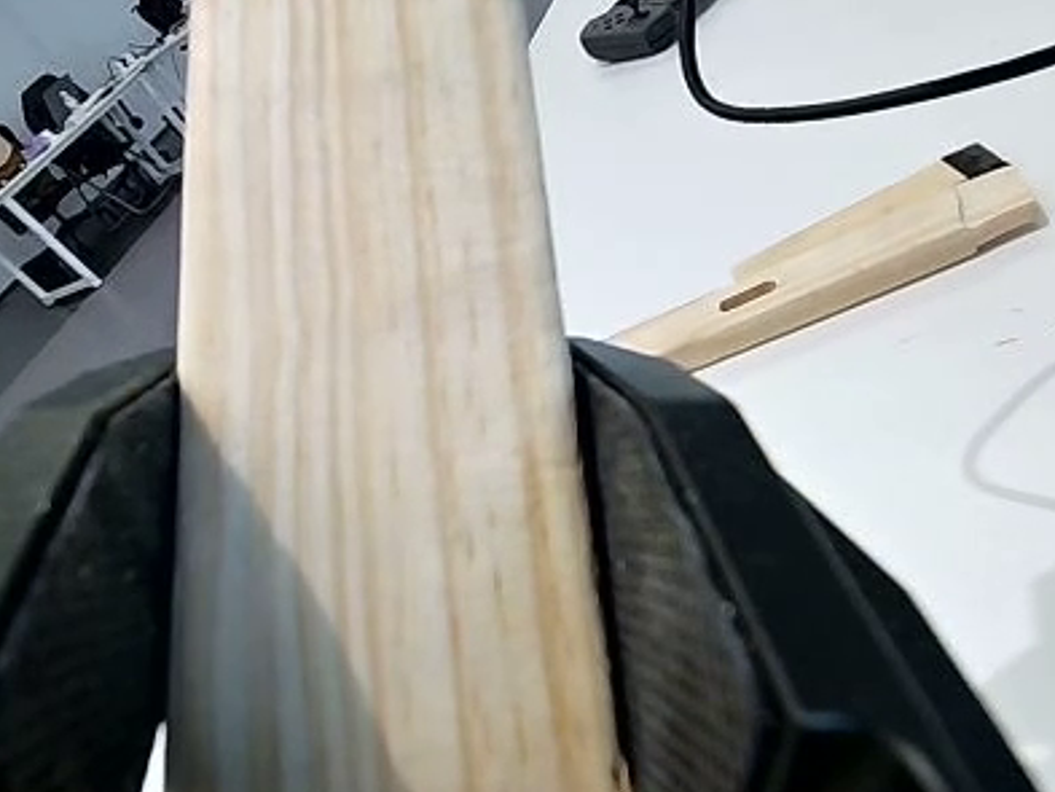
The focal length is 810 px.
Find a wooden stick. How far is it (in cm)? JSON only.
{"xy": [393, 750], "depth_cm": 7.3}
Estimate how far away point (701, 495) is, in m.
0.062
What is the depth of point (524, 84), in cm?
9.5
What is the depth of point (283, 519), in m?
0.079
